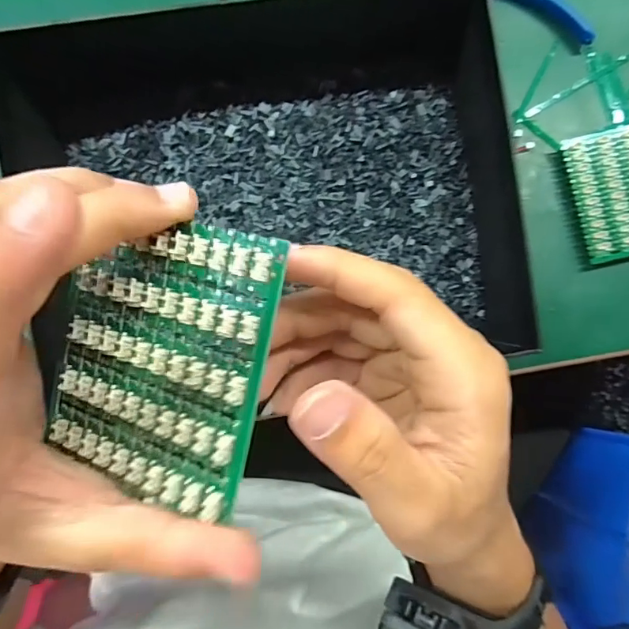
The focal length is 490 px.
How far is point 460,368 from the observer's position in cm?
14.8

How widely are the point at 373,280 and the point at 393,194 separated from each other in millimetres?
143

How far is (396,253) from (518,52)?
0.597 ft

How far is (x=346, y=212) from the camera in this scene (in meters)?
0.28

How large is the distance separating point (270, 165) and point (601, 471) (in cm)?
40.7

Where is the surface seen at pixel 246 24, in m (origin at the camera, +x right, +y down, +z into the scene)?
(-0.037, -0.161, 0.279)

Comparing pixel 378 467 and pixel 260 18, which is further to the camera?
pixel 260 18

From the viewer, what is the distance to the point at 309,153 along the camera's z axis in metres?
0.28

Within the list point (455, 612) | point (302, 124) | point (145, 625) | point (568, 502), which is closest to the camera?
point (455, 612)

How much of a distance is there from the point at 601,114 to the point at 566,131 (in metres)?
0.03

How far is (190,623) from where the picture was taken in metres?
0.32

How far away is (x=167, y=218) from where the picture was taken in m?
0.15

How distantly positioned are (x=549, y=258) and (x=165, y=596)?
346mm

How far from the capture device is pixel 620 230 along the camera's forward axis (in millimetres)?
311

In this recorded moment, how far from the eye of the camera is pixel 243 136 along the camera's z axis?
10.80 inches

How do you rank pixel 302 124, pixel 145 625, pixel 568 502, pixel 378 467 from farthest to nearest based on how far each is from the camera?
1. pixel 568 502
2. pixel 145 625
3. pixel 302 124
4. pixel 378 467

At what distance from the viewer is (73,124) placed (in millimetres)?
280

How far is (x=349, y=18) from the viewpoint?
0.942 feet

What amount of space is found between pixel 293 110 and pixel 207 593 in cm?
31.5

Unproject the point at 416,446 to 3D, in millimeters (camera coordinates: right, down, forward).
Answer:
(34, 43, 160)

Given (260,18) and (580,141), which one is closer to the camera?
(260,18)

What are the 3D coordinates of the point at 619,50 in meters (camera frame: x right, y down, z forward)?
(0.210, -0.181, 0.331)

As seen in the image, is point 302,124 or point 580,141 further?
point 580,141
